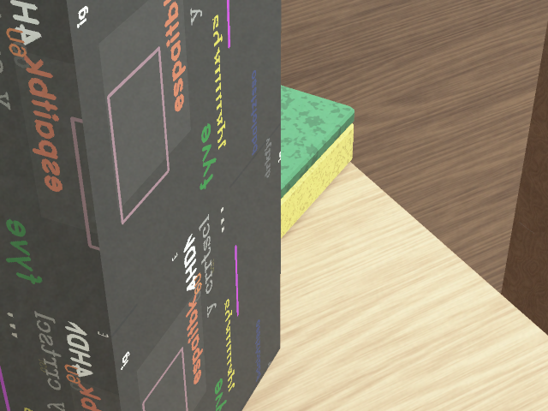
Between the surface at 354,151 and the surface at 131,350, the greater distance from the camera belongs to the surface at 354,151.
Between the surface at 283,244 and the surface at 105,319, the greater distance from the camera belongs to the surface at 283,244.
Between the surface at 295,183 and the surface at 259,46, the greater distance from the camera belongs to the surface at 295,183.
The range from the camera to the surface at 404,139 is 159.6 cm.
